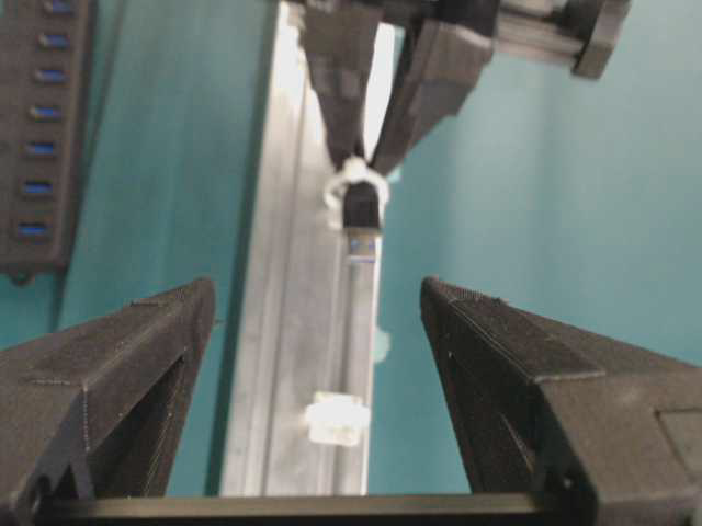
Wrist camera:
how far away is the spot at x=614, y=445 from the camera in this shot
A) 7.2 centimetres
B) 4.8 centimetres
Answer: A)
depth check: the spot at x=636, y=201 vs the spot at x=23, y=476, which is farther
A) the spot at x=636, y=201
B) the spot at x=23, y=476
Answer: A)
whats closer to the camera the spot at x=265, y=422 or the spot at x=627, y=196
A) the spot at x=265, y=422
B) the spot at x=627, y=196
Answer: A)
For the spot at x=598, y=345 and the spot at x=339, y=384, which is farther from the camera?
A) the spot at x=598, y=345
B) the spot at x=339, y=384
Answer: B)
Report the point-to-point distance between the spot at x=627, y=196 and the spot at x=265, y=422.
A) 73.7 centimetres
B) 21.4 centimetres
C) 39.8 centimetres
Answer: B)
